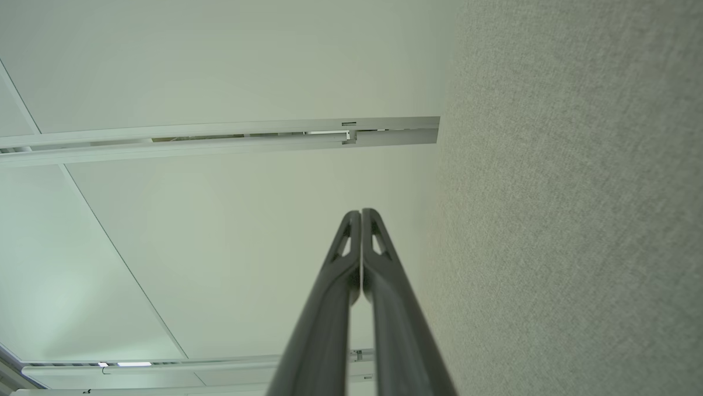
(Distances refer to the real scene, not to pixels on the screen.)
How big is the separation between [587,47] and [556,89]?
0.028 m

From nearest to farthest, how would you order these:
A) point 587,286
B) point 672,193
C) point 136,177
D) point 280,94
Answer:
point 672,193 → point 587,286 → point 280,94 → point 136,177

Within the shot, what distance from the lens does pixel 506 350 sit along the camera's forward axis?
0.234 m

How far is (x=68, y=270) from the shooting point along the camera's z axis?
3.217 ft

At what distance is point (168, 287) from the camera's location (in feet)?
3.378

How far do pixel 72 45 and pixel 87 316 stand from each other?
3.537 feet

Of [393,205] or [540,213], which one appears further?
[393,205]

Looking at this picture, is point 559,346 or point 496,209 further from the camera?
point 496,209

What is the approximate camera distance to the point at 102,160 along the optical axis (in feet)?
2.462

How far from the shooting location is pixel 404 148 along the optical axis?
75.2 cm

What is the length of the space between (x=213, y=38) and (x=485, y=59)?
0.573 m

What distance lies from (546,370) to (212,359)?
1490mm

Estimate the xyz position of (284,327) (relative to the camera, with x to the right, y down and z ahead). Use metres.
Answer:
(-0.269, 0.527, 1.169)

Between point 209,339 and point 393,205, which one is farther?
point 209,339

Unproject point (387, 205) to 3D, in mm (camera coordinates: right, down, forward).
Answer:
(108, 22, 852)

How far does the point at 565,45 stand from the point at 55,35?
0.903 metres

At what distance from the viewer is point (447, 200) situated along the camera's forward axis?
0.359m

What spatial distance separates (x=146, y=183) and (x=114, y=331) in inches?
33.13

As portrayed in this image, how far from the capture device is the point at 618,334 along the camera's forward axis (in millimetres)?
136

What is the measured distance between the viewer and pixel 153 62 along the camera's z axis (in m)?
0.616

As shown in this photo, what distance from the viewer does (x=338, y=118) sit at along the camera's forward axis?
695 millimetres

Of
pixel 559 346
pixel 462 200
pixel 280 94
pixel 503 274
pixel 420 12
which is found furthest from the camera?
pixel 280 94

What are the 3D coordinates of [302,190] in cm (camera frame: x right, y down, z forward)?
(-13.8, -2.1, 81.6)
